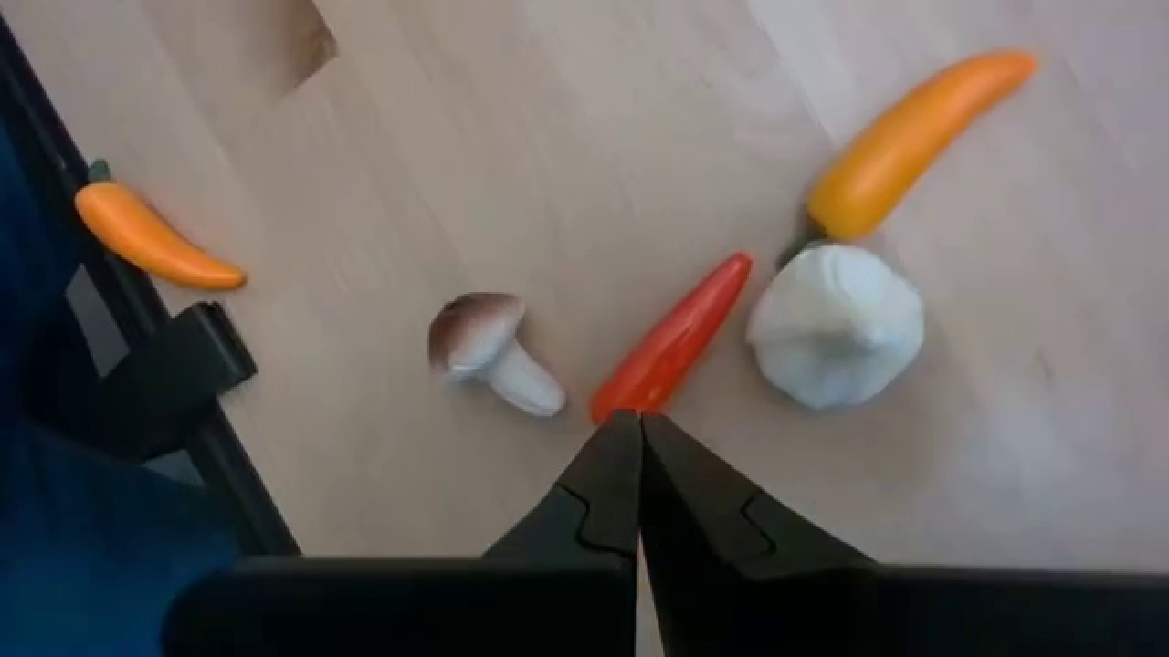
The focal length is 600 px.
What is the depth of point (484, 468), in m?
0.164
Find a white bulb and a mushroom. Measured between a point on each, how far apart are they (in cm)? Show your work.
White bulb: pixel (837, 316), depth ≈ 11.7 cm
Mushroom: pixel (477, 349), depth ≈ 13.5 cm
Offset across the image ≈ 7.4 cm
Depth offset = 13.5 − 11.7 = 1.8 cm
Total distance = √(offset across the image² + depth offset²) = √(7.4² + 1.8²) = 7.6 cm
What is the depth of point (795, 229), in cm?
14.0
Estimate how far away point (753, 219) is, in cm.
14.2
